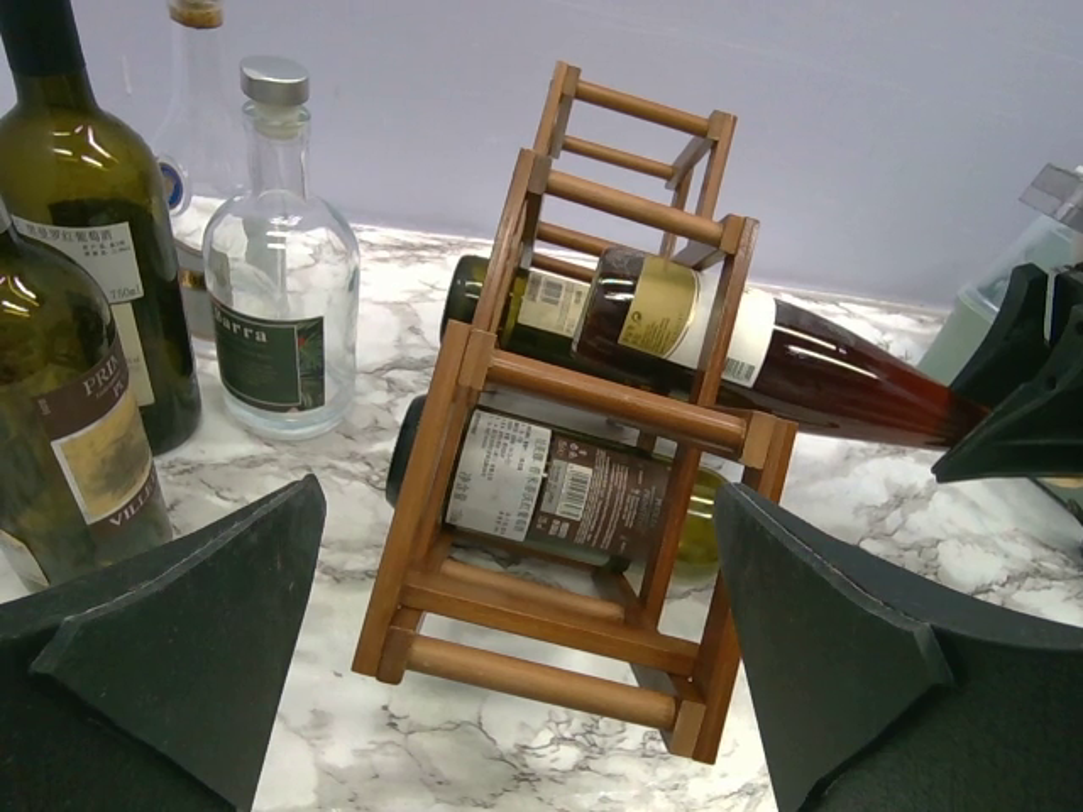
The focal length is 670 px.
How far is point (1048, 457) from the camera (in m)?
0.377
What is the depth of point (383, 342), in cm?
57.0
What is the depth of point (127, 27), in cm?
54.5
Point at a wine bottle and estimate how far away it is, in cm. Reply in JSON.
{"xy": [80, 494], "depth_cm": 29.2}
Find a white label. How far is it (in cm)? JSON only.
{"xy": [505, 449], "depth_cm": 36.5}
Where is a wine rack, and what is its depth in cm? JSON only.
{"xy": [686, 677], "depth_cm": 24.8}
